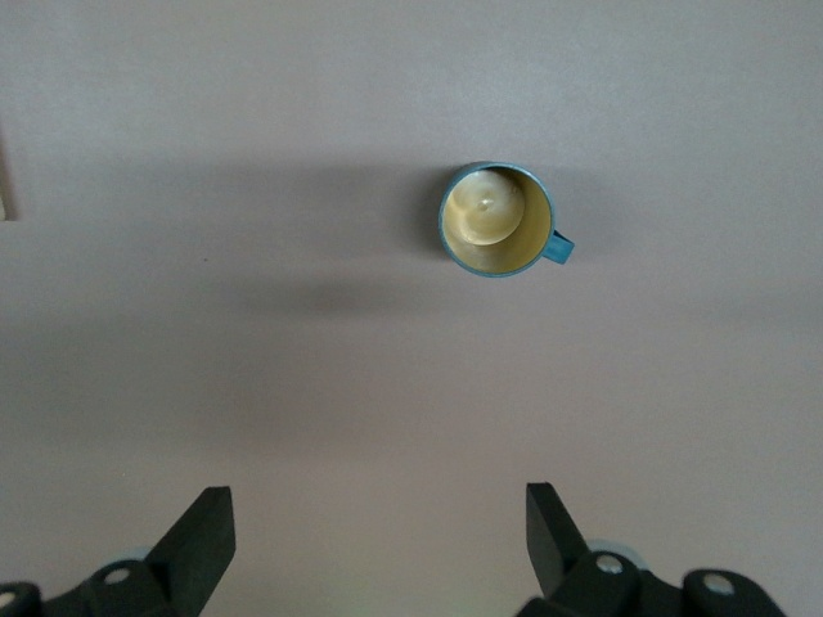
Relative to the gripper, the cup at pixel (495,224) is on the right.
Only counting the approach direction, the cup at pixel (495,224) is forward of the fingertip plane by 29.7 centimetres.
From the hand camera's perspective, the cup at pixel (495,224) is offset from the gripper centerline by 10.4 centimetres up.
